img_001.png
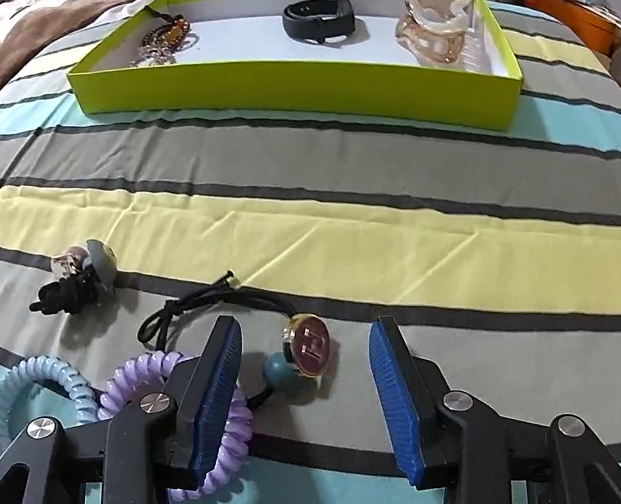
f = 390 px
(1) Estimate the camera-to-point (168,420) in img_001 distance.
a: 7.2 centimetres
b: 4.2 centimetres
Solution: a
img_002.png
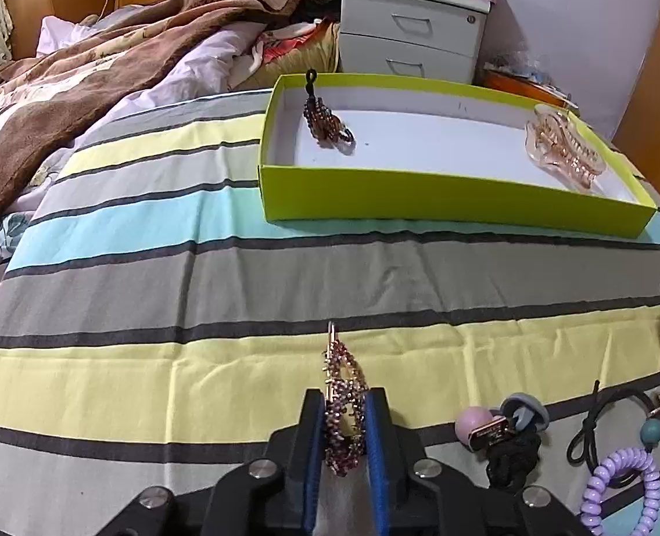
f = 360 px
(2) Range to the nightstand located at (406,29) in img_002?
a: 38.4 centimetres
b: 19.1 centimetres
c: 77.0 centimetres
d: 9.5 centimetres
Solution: c
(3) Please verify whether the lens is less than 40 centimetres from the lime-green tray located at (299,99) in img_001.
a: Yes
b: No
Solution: a
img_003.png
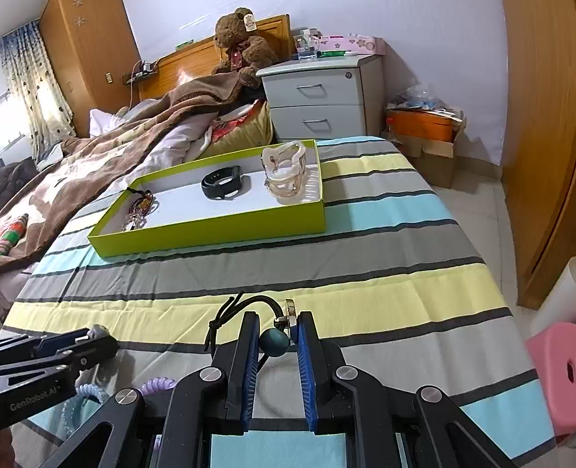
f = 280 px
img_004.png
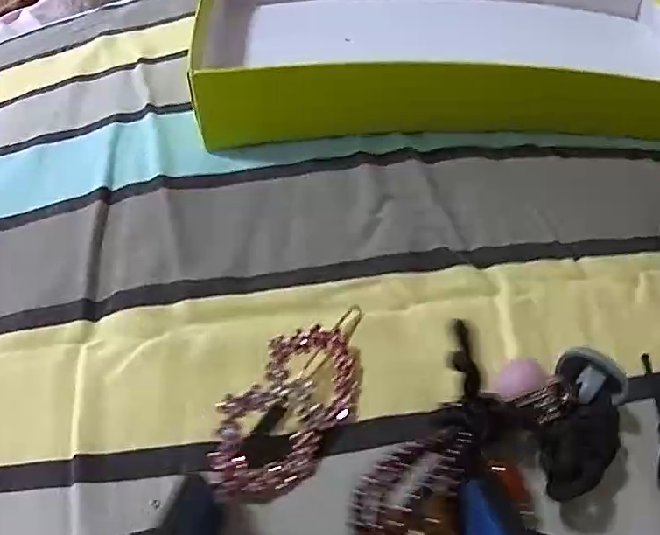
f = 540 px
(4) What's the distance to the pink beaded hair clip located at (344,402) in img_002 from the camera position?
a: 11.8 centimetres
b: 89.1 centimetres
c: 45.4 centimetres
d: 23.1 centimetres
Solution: a
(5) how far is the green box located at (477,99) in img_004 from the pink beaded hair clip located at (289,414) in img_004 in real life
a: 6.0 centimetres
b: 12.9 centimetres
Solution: b
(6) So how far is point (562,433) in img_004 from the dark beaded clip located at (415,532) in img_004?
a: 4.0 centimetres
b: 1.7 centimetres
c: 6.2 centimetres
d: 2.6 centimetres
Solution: a
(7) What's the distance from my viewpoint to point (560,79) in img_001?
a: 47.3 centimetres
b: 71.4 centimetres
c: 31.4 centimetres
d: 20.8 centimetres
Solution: d
